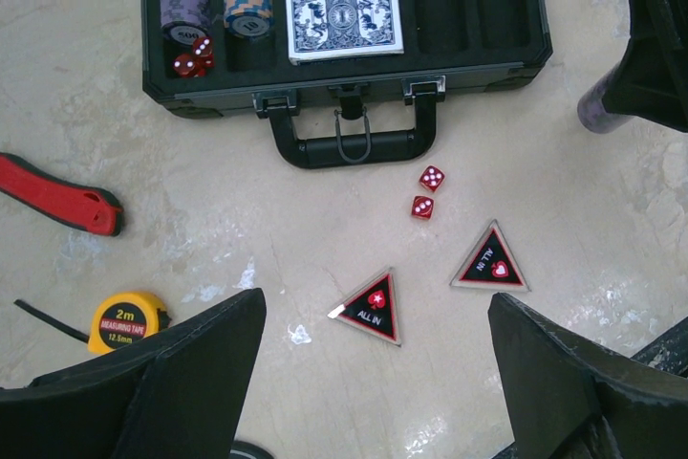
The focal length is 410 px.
Question: How far do the arm's fingertips sit from the yellow tape measure @ x=128, y=321? In meters, please.
Answer: 0.298 metres

